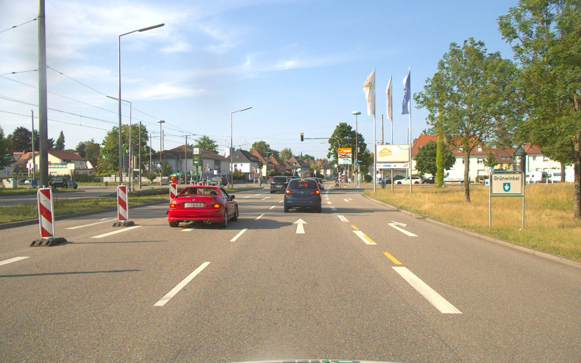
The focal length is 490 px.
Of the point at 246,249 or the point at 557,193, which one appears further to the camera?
the point at 557,193

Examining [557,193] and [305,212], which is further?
[557,193]

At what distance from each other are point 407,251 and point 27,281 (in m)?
7.04

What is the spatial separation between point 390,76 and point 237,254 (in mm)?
40993

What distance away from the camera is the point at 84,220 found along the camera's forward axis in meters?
16.2

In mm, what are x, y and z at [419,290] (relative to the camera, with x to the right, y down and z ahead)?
(1717, 1474, 6752)

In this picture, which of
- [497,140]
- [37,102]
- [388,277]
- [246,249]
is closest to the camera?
[388,277]

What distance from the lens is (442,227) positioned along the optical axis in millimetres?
16031

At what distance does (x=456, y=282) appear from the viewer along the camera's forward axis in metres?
7.29

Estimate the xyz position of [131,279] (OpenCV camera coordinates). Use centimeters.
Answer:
(-240, 141, 719)

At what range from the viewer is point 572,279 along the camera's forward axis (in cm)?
783

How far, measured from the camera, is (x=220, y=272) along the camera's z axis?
7808 mm

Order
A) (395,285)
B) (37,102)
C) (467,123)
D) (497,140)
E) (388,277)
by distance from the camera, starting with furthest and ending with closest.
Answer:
(497,140), (467,123), (37,102), (388,277), (395,285)

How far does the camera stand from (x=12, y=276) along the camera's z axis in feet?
23.9

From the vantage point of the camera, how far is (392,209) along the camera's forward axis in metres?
24.3

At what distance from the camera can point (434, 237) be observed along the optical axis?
13.1 metres

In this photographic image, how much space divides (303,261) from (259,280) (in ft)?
6.21

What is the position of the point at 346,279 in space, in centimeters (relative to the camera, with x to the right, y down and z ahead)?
(77, 146, 739)

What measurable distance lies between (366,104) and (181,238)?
35.1 metres

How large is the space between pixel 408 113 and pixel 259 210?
2643 cm

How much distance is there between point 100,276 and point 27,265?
183 centimetres

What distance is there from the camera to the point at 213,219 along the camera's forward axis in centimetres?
1381

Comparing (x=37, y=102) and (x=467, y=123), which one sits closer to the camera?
(x=37, y=102)
